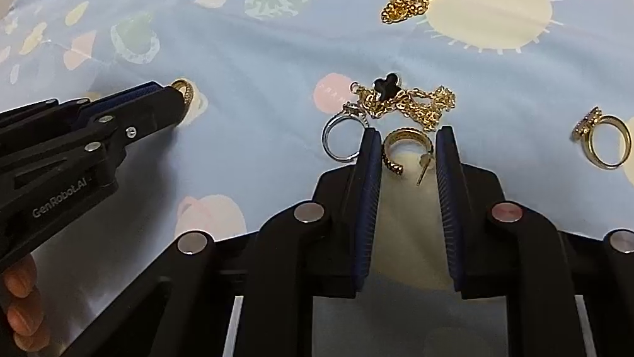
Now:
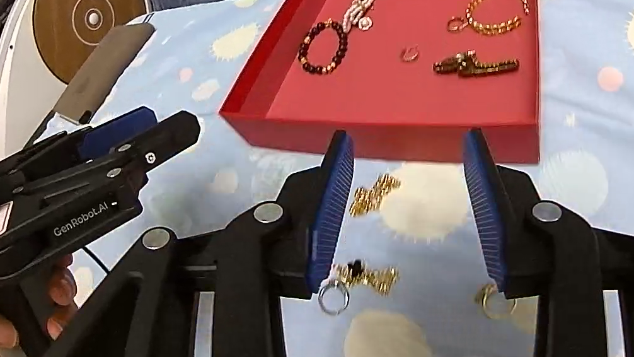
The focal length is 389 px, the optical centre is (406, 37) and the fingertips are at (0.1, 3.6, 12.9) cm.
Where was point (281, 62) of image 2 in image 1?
out of view
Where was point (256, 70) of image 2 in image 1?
out of view
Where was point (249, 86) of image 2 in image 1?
out of view
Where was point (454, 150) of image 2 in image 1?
out of view
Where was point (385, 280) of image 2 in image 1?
[433, 107]
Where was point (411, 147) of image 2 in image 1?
out of view
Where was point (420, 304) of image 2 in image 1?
[487, 147]
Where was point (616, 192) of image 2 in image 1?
out of view
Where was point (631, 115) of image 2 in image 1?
out of view
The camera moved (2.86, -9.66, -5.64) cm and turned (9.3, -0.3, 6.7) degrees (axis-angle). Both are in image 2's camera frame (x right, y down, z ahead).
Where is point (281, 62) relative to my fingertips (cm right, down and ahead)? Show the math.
Match in image 1: out of view, so can't triangulate
Depth: about 36.1 cm
Right of the camera: about -12.1 cm
Down from the camera: about 2.4 cm
Offset = (right, down, depth) - fingertips = (-12.1, 2.4, 36.1) - (0.1, 3.6, 12.9) = (-12.2, -1.2, 23.2) cm
Would the fingertips close on that exact spot? no
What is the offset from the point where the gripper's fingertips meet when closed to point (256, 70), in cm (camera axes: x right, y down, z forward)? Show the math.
Match in image 1: out of view, so can't triangulate
Depth: about 32.7 cm
Right of the camera: about -13.4 cm
Down from the camera: about 3.0 cm
Offset = (right, down, depth) - fingertips = (-13.4, 3.0, 32.7) - (0.1, 3.6, 12.9) = (-13.5, -0.6, 19.8) cm
Would the fingertips close on that exact spot? no
